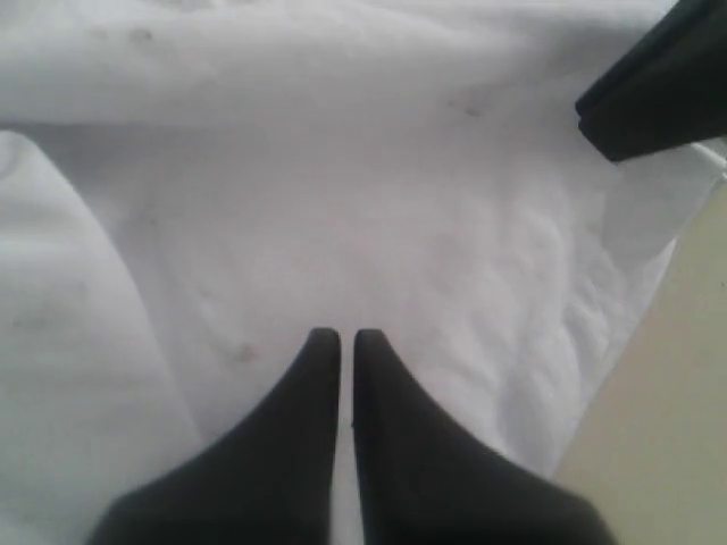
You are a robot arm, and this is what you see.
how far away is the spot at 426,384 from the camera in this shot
0.168 m
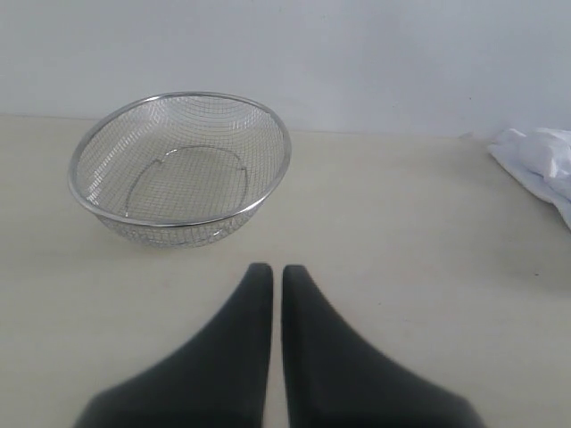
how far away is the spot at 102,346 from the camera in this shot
0.334 m
